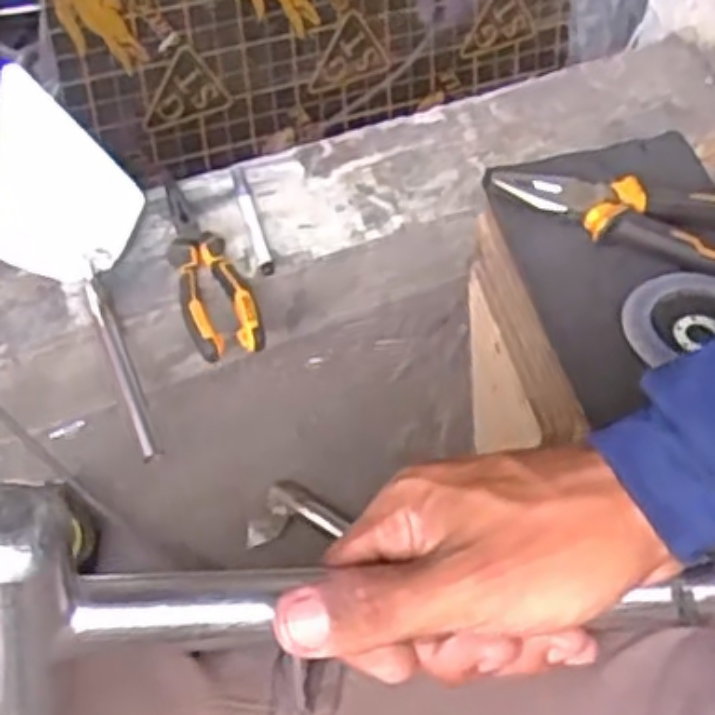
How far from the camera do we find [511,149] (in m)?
1.024

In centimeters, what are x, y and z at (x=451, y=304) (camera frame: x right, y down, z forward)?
(8.8, -5.0, 101.2)

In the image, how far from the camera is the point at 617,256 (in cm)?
63.5

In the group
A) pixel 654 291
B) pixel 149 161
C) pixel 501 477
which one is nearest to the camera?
pixel 501 477

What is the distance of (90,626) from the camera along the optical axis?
34.7cm

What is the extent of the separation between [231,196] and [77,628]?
65.4 centimetres

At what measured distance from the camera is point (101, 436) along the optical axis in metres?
0.901

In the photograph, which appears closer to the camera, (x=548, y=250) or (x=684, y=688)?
(x=684, y=688)

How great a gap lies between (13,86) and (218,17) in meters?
0.222

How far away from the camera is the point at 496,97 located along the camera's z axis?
42.14 inches

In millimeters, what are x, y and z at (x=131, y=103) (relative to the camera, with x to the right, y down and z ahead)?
(-212, -238, 992)

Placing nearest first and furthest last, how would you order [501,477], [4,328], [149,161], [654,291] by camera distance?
1. [501,477]
2. [654,291]
3. [4,328]
4. [149,161]

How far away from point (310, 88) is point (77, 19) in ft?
0.808

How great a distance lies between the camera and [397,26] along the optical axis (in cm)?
106.9

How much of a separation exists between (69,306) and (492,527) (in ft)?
1.942

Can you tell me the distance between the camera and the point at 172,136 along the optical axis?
1.029 m

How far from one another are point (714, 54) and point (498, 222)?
56.9cm

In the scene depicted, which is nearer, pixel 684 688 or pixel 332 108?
pixel 684 688

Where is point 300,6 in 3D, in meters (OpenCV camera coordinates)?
(-0.054, -0.336, 1.011)

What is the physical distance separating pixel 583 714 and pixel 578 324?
28.5 centimetres

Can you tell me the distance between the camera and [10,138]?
858mm

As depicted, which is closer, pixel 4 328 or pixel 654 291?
pixel 654 291

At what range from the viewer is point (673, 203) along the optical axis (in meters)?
0.639
